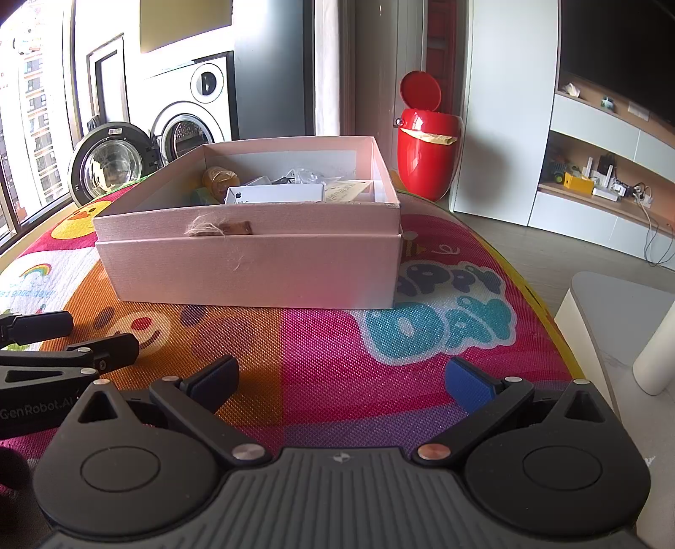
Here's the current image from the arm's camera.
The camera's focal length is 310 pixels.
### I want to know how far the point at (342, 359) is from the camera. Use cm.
16.3 centimetres

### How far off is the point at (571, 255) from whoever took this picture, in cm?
131.0 centimetres

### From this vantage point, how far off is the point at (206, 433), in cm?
6.1 centimetres

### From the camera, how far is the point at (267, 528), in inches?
1.4 inches

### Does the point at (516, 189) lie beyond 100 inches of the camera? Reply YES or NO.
NO

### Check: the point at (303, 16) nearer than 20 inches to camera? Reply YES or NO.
NO

